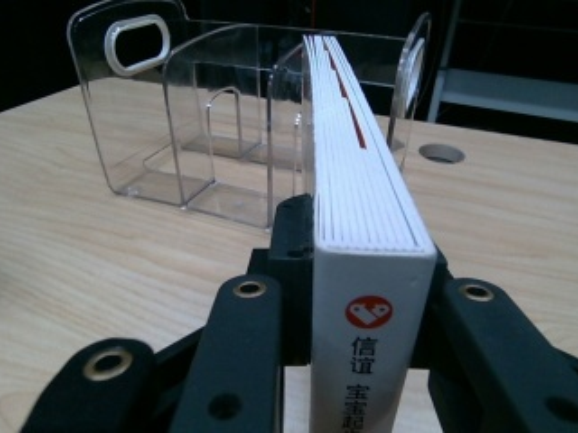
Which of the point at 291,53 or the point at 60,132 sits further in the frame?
the point at 60,132

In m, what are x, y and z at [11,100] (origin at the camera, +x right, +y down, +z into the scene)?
(-0.784, -0.331, 1.142)

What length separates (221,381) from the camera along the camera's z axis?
0.05m

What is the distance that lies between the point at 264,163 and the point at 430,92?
1567mm

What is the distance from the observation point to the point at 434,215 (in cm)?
32.7

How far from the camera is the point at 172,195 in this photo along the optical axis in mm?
352

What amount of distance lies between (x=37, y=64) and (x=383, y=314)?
4.739 feet

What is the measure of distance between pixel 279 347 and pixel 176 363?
21mm

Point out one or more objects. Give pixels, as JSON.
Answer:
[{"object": "clear rack", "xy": [197, 136]}]

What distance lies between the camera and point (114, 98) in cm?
33.3

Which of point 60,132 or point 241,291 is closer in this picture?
point 241,291

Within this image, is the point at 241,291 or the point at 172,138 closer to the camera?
the point at 241,291

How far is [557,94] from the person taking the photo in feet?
5.02

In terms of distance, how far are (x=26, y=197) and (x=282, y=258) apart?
362mm

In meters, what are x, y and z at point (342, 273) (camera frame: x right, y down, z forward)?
(0.009, 0.010, 0.067)

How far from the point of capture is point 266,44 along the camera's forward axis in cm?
37.2

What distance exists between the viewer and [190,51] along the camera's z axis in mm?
289

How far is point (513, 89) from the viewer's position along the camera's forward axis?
1.58 metres
